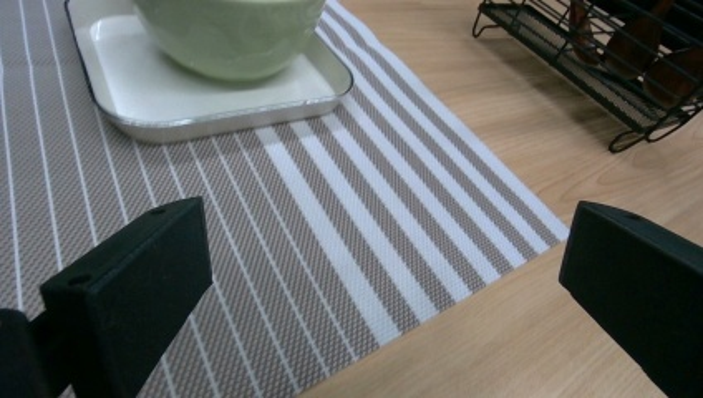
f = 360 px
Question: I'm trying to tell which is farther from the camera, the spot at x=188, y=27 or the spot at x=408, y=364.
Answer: the spot at x=188, y=27

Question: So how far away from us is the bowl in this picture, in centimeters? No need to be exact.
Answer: 19 cm

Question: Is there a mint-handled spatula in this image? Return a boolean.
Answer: false

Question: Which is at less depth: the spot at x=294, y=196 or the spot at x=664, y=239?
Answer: the spot at x=664, y=239

